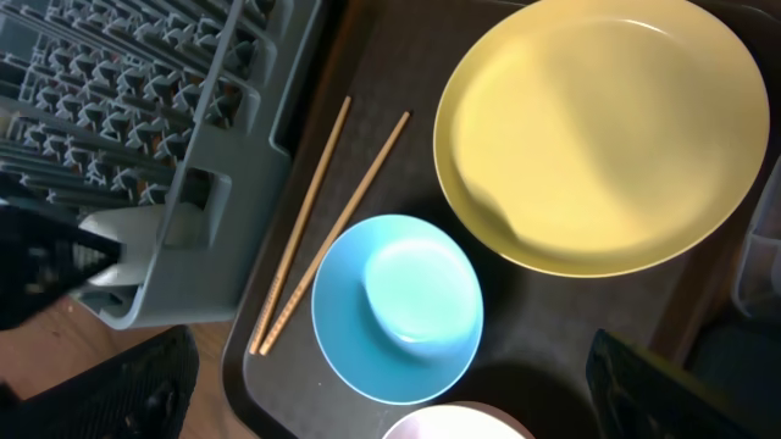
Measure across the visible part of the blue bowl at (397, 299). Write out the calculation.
Actual size ~ 12.1 cm
Opposite edges: (397, 215), (397, 404)
Size in the image = 404 - 215 = 189 px
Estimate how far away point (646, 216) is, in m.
0.242
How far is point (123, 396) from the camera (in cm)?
6.5
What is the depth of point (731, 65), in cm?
22.1
